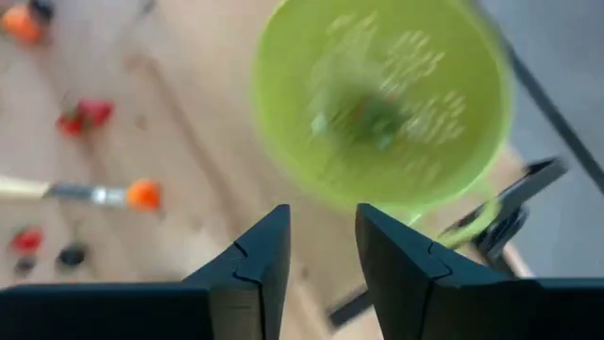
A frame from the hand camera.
Scanning the image right to left, which of the green colander or the red strawberry located at (25,242) would the arm reach last?
=> The red strawberry
For someone behind the camera facing the same way, is the red strawberry located at (25,242) on their left-hand side?
=> Yes
From the camera's view, is it false that the green colander is to the right of the gripper?
=> No
